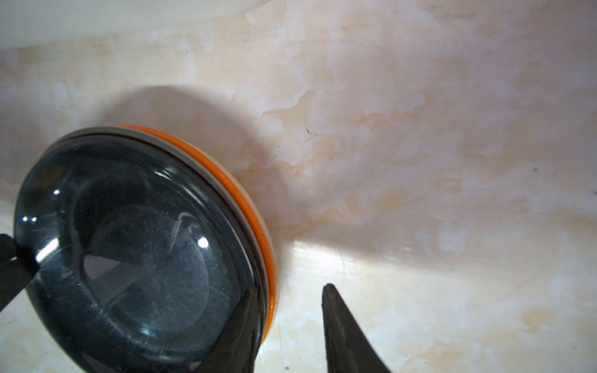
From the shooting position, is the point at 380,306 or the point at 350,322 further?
the point at 380,306

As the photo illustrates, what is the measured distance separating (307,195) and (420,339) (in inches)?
4.02

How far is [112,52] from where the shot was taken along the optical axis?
4.92 inches

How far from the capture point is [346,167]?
11.0 centimetres

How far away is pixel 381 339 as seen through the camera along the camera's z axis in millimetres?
126

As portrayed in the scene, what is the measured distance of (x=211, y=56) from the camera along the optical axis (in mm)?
113

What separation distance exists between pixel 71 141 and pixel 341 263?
0.487ft

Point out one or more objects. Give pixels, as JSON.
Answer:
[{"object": "orange plate", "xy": [269, 261]}]

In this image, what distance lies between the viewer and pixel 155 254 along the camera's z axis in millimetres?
117

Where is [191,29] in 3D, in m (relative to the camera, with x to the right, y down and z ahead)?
(-0.053, -0.075, 0.112)

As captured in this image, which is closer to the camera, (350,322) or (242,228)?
(350,322)

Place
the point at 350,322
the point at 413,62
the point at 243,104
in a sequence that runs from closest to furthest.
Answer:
the point at 350,322 < the point at 413,62 < the point at 243,104

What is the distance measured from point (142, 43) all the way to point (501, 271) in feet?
0.73

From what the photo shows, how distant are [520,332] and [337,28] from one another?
0.17 meters

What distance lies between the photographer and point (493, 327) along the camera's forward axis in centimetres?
11.0

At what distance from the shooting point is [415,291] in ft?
0.38

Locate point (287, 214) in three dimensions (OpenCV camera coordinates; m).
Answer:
(-0.002, 0.019, 0.122)

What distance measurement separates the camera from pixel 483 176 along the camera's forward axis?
0.10 meters
